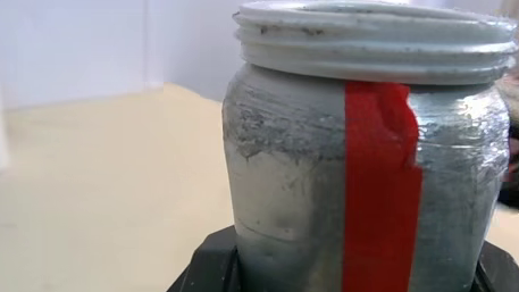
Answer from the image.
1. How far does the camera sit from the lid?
57 mm
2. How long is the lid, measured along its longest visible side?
40 mm
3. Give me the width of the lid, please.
11 mm
